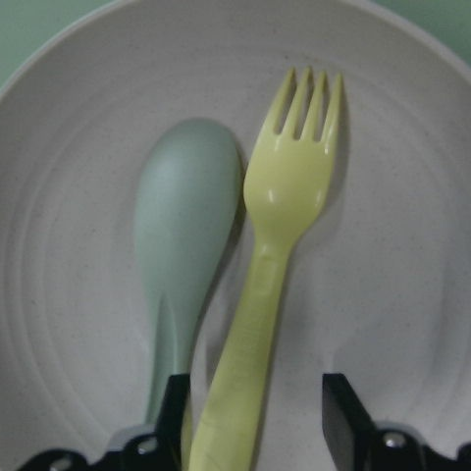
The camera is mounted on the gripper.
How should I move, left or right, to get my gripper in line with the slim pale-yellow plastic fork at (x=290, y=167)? right
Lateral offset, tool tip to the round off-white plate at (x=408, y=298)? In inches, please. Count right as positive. 2.0
